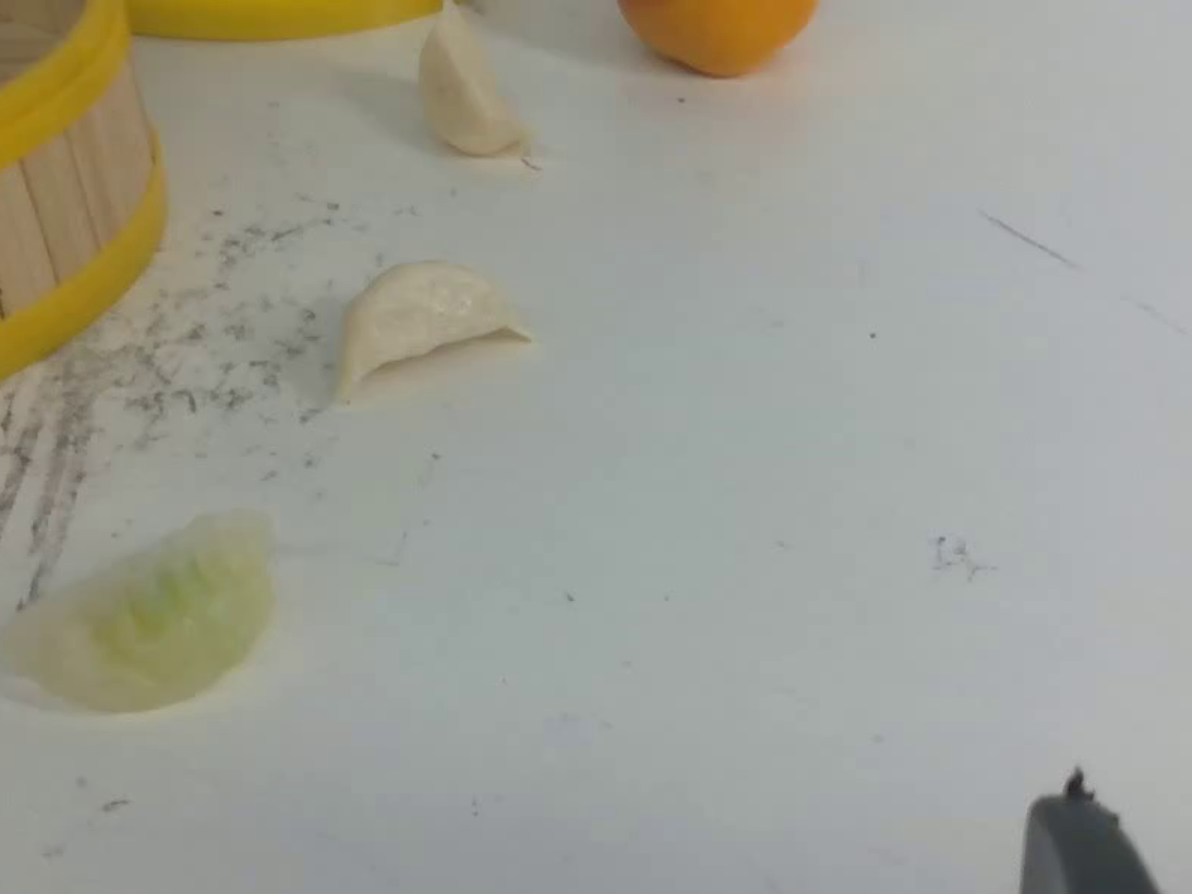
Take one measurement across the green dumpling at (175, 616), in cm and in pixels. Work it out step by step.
Actual span: about 5.2 cm
Opposite edges: (39, 686), (272, 568)
Span in pixels = sqrt((272 - 39)^2 + (686 - 568)^2) = 261 px
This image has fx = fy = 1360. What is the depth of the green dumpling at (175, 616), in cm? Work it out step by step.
Distance from the camera = focal length * actual span / span in pixels = 1360 * 5.2 / 261 = 27.1 cm
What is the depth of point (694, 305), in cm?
39.0
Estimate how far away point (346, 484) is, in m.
0.329
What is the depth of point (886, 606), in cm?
30.2
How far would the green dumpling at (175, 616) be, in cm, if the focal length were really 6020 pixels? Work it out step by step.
Distance from the camera = focal length * actual span / span in pixels = 6020 * 5.2 / 261 = 119.9 cm
